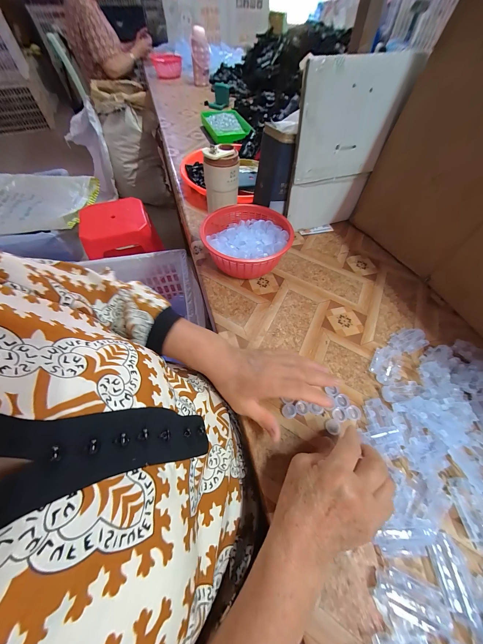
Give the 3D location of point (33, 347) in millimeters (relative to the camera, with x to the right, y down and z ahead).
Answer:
(-155, 19, 169)

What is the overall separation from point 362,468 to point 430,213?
0.50 m

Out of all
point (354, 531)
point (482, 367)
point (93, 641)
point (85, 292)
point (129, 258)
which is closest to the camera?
point (93, 641)

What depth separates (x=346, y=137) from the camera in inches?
17.12

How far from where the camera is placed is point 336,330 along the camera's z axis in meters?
0.42

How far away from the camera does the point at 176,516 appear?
0.578ft

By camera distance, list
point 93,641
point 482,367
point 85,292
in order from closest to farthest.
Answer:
point 93,641 → point 85,292 → point 482,367

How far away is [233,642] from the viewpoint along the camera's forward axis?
7.55 inches

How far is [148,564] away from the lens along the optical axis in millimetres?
145

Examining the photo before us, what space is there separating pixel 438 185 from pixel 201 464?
610 mm

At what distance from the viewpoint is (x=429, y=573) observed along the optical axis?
25.2 centimetres

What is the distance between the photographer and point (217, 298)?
456mm

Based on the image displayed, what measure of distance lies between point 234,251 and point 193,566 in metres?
0.41

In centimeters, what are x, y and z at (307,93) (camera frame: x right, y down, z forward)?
(10.1, -34.9, 34.8)

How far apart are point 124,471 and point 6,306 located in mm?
154

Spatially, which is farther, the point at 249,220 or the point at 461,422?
the point at 249,220

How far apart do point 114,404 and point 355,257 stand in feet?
1.82

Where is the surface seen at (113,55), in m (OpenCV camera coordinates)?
(-0.877, -1.824, 1.556)

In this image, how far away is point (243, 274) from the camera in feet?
1.53

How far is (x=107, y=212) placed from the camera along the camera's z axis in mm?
1082

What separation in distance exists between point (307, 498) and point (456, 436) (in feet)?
0.75

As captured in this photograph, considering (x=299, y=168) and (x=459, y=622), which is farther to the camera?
(x=299, y=168)

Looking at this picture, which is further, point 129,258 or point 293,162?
point 129,258
